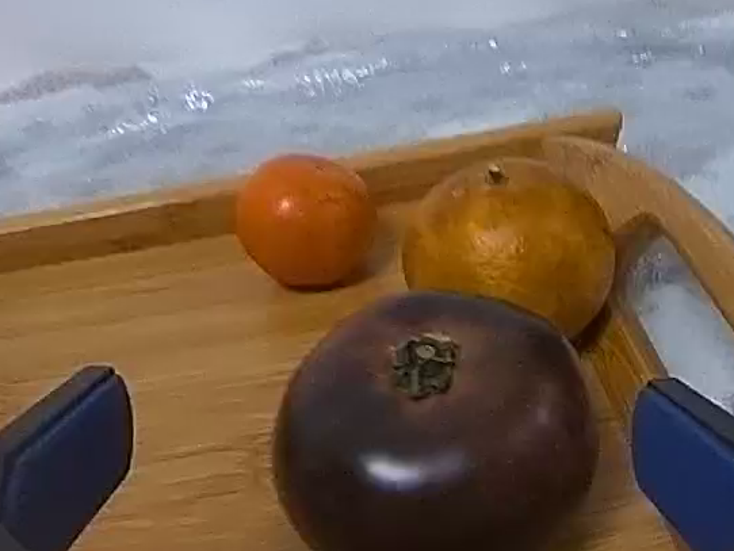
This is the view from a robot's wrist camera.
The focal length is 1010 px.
Q1. If this photo were rotated a quarter turn clockwise, would the small tangerine at column 306, row 217 end up above or below the dark round fruit at column 435, row 447? Answer in JSON.
A1. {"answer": "above"}

Q2. In the camera image, the dark round fruit at column 435, row 447 is absent from which side of the small tangerine at column 306, row 217: right or left? Answer in JSON.
A2. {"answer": "left"}

